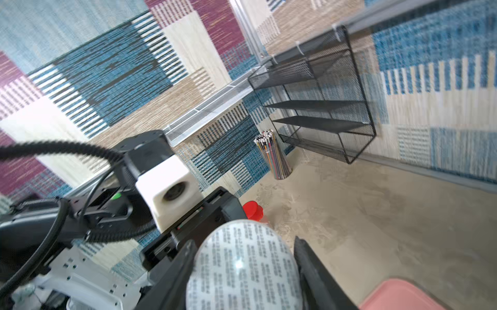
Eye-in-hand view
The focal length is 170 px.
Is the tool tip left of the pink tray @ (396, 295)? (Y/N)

Y.

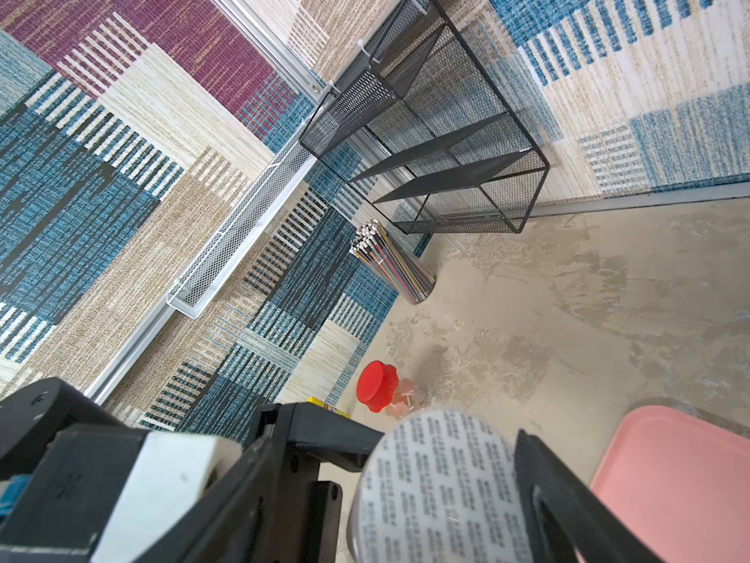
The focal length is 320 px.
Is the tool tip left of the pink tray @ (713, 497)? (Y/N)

Y.

